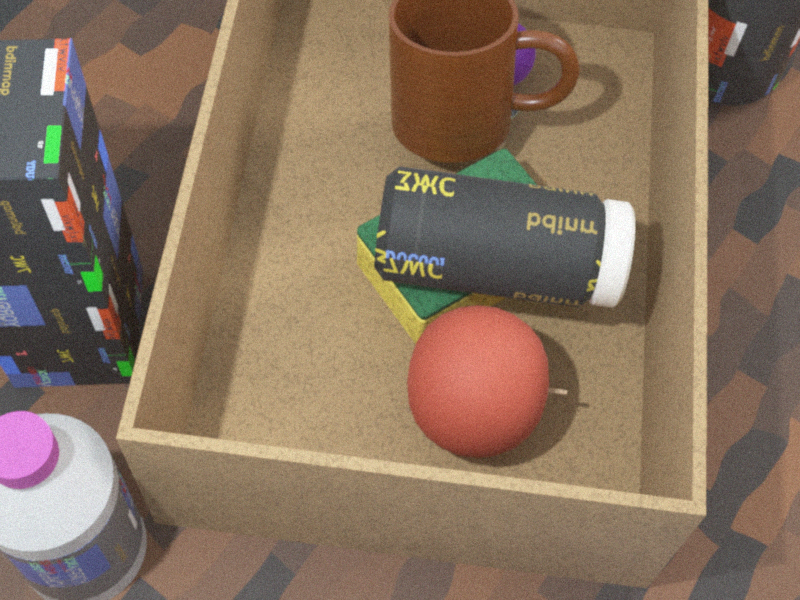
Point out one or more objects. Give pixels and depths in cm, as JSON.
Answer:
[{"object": "box", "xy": [61, 229], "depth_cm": 52.9}, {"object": "mug", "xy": [466, 84], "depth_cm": 66.1}]

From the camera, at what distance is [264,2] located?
735 millimetres

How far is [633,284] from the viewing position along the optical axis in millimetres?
713

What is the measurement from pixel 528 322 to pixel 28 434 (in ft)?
0.99

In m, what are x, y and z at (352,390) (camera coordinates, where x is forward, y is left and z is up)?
(0.674, 0.027, -0.051)

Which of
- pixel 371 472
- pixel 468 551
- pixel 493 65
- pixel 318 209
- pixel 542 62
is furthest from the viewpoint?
pixel 542 62

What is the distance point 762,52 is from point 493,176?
0.18 meters

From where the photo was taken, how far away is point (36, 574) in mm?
562

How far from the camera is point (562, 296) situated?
62.8cm

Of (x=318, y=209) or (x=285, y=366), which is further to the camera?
(x=318, y=209)

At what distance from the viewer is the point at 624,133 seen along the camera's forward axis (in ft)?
2.51

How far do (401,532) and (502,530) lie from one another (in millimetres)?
53

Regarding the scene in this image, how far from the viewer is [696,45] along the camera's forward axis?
65.1 centimetres

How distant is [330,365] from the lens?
0.68 metres

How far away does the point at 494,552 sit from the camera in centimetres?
60.9

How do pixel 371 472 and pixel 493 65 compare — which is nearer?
pixel 371 472

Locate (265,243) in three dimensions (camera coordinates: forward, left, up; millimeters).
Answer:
(717, 80, 34)

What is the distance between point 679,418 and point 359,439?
7.02 inches
